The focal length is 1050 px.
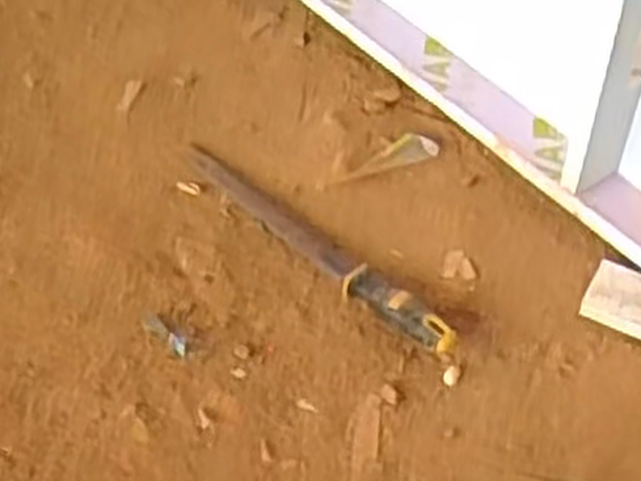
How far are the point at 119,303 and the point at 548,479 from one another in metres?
0.380

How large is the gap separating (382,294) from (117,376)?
0.764ft

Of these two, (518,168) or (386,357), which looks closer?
(386,357)

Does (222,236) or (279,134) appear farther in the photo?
(279,134)

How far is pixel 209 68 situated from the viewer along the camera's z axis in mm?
1126

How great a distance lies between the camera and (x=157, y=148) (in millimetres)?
1043

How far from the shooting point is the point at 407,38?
1102 mm

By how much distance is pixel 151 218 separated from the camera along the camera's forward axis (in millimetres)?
978

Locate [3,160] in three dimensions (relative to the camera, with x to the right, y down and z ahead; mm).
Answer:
(-304, -77, 1002)

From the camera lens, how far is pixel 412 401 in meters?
0.854

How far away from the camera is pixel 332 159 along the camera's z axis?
103.9 cm

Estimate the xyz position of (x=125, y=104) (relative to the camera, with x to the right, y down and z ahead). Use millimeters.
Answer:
(-201, -140, 1075)

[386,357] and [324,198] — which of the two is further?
[324,198]

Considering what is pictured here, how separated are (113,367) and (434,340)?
26.7cm

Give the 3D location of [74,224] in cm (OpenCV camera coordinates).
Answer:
(-22.5, -1.4, 95.3)

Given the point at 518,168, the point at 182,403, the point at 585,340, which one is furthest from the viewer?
the point at 518,168

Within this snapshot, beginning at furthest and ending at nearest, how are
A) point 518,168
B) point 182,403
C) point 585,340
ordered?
point 518,168 → point 585,340 → point 182,403

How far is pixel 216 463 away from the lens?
2.621ft

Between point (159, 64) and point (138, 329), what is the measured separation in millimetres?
372

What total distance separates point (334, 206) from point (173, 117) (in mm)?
212

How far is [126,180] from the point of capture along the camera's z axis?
1.002 m

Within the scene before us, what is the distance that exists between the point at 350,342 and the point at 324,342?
23 millimetres

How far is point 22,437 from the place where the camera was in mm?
797
